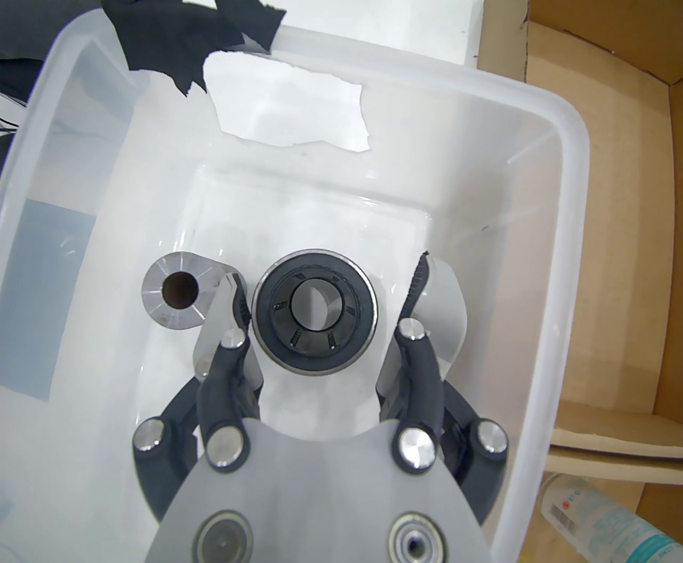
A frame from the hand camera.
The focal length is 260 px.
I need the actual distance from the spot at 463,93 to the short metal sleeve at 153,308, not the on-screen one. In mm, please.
159 millimetres
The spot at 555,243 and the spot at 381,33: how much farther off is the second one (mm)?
101 millimetres
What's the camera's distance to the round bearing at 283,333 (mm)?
104 millimetres
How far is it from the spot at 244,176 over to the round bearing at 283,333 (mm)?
125 millimetres
